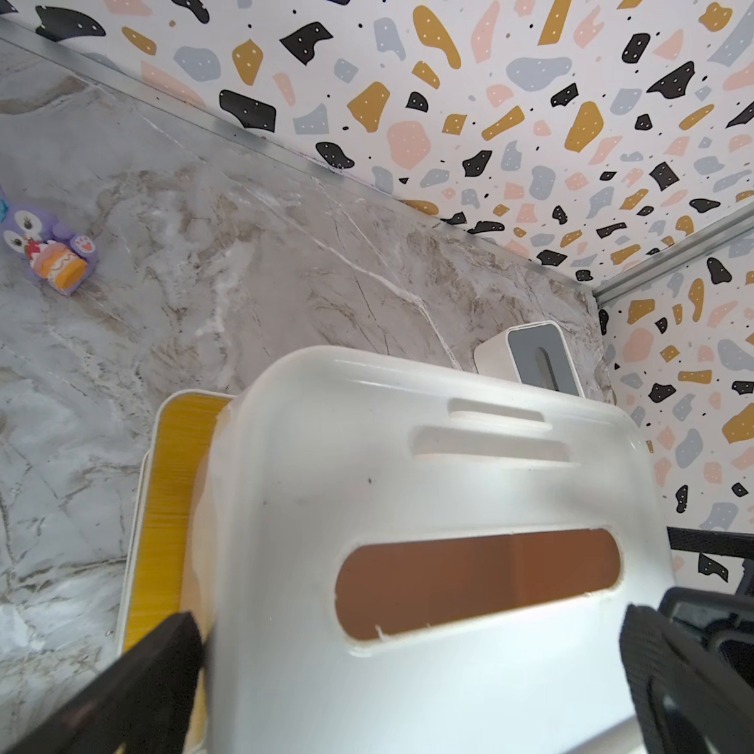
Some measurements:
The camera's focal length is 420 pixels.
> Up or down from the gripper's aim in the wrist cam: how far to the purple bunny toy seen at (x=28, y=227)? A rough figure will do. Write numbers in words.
Fifty-one millimetres up
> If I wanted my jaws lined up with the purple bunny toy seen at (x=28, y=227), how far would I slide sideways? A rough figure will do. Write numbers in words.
Two hundred seventy-four millimetres to the left
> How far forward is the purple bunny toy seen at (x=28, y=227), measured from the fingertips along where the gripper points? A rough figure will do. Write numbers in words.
Two hundred fifty-four millimetres
